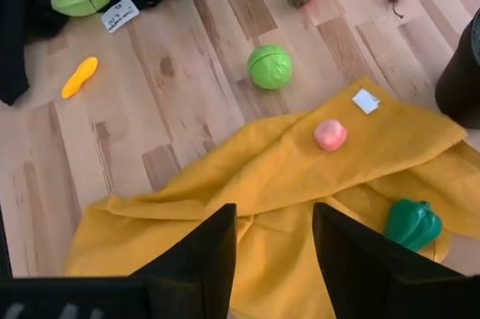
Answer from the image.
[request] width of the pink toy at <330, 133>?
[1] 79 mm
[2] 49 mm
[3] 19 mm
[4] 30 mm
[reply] 4
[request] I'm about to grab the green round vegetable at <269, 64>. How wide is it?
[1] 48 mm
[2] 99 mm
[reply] 1
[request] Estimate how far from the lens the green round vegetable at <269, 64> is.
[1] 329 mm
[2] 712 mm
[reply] 1
